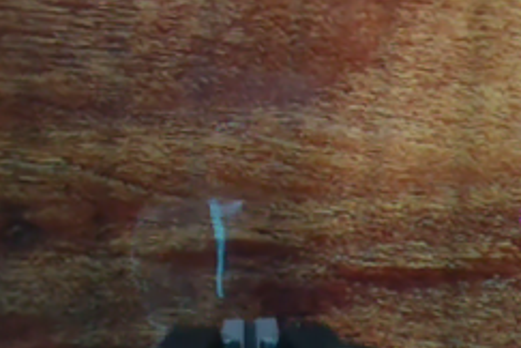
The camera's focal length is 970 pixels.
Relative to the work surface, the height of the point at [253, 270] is 0.0 centimeters.
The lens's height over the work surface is 44.6 centimeters.
